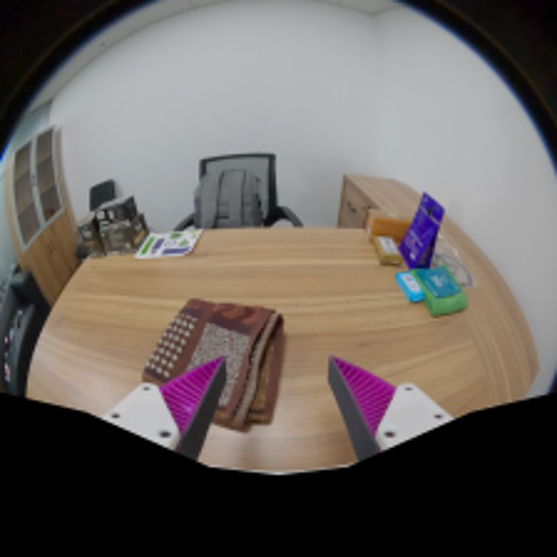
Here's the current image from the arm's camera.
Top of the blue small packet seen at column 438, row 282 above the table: 31 millimetres.
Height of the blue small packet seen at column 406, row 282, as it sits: 22 millimetres.
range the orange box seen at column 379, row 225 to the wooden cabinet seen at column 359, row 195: 540 millimetres.
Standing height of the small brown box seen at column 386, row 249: 31 millimetres.
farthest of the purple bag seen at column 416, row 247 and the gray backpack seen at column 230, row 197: The gray backpack.
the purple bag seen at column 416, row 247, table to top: 166 millimetres.
